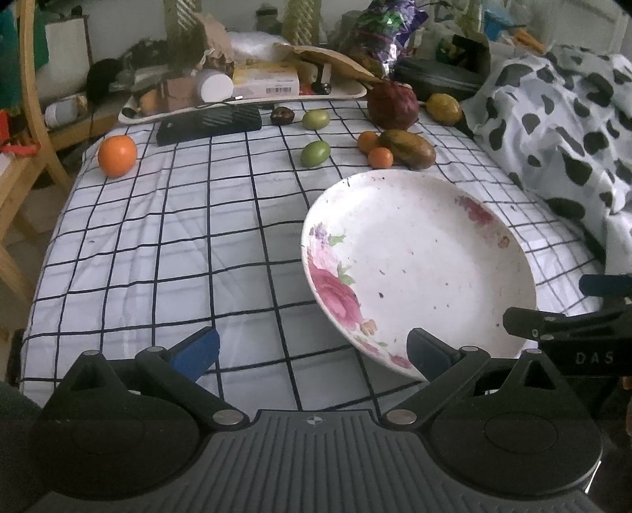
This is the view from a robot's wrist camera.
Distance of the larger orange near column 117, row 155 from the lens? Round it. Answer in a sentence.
It's roughly 0.26 m from the lens.
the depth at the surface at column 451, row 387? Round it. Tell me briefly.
Depth: 0.07 m.
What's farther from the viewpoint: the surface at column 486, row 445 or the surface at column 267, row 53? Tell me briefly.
The surface at column 267, row 53.
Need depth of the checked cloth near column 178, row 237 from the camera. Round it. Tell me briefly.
Depth: 0.24 m.
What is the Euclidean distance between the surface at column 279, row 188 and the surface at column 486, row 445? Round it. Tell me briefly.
0.28 m or so.
